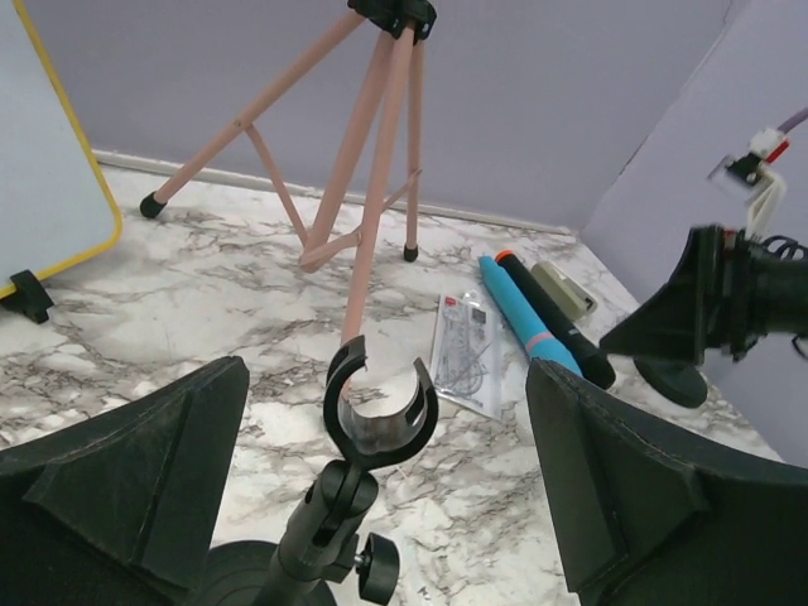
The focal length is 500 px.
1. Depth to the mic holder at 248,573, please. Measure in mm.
291 mm.
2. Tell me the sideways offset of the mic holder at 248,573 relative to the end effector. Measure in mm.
89 mm to the left.
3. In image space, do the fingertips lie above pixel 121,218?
No.
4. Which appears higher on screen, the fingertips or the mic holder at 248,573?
The fingertips.
